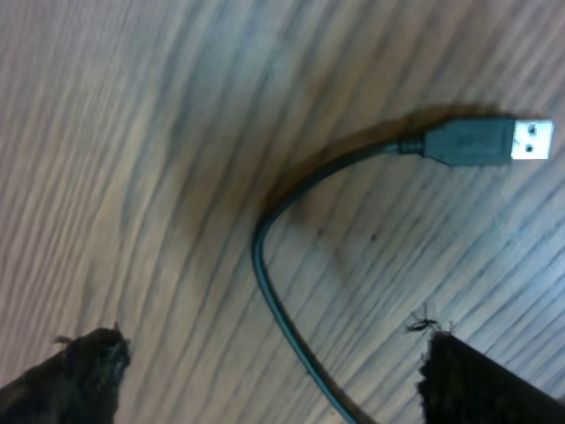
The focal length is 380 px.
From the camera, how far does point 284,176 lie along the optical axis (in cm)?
14.1

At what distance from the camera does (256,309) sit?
16.1 cm

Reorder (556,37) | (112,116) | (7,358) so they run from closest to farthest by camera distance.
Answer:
(556,37) → (112,116) → (7,358)

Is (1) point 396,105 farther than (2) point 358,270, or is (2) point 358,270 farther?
(2) point 358,270

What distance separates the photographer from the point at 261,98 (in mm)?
133

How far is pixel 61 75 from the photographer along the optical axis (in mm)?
137

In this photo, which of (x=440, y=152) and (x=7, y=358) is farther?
(x=7, y=358)

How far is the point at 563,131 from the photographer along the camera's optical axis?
0.416 feet

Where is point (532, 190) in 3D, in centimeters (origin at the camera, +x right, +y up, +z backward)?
(8.8, 0.8, -13.4)

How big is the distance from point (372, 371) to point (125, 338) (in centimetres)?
11.2

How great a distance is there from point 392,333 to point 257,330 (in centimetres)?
5.7

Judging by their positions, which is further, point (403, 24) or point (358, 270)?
point (358, 270)

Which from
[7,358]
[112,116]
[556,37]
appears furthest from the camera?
[7,358]

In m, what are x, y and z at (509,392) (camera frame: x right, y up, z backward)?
(0.038, -0.030, -0.064)

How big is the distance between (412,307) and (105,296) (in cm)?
13.1

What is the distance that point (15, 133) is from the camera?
0.146 metres

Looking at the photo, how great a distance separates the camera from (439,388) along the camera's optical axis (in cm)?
8.8

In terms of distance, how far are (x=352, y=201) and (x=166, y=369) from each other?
0.117 meters

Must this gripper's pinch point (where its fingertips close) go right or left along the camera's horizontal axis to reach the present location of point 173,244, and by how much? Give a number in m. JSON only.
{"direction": "left", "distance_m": 0.043}

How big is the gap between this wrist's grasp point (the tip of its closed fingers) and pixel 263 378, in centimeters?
8.9

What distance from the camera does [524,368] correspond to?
0.158m

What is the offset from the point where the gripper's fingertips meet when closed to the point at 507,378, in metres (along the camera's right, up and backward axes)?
(0.042, 0.004, 0.026)

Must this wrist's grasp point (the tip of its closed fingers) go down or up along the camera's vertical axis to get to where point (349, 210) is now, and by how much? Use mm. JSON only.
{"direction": "up", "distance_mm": 35}

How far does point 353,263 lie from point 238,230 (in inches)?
1.85

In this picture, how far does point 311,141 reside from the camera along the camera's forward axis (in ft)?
0.446

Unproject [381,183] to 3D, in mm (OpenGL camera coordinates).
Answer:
(36, 10, -138)

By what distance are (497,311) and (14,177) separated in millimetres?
201
